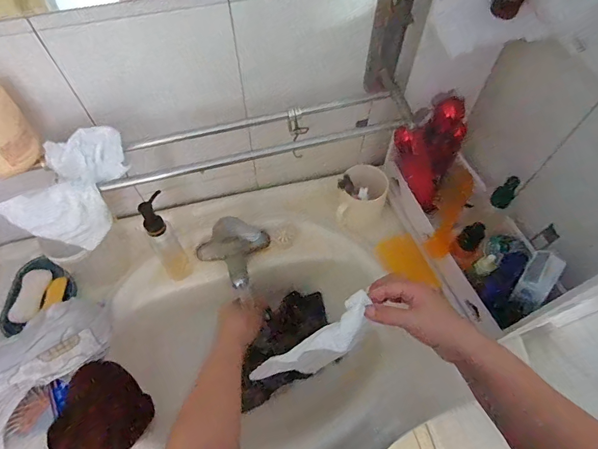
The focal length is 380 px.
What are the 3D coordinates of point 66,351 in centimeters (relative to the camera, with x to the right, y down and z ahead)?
(-31.4, 17.1, 51.3)

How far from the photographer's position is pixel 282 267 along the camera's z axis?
2.320 feet

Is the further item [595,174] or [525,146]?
[525,146]

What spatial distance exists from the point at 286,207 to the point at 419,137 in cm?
26.1

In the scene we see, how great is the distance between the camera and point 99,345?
53.8 centimetres

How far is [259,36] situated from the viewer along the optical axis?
48.0 centimetres

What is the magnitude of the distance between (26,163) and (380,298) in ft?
1.445

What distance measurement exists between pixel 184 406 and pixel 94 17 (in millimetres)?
437

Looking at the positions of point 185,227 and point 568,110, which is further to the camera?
point 185,227

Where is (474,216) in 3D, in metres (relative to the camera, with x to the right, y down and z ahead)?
(0.291, -0.013, 0.631)

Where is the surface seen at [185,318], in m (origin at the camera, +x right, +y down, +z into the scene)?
(-0.184, 0.153, 0.618)

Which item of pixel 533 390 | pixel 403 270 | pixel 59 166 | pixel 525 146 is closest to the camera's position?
pixel 533 390

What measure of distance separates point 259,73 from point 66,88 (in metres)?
0.235

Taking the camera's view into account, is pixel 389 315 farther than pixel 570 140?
No

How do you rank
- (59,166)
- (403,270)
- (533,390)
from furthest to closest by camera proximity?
(403,270)
(59,166)
(533,390)

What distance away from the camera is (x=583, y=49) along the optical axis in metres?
0.416

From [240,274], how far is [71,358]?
25.5 cm

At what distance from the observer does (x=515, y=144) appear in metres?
0.564

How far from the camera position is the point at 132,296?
596mm

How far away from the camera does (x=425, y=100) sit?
0.584 m

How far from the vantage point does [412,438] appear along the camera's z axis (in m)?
1.258

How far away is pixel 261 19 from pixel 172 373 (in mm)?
514

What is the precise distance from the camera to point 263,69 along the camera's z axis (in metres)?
0.512
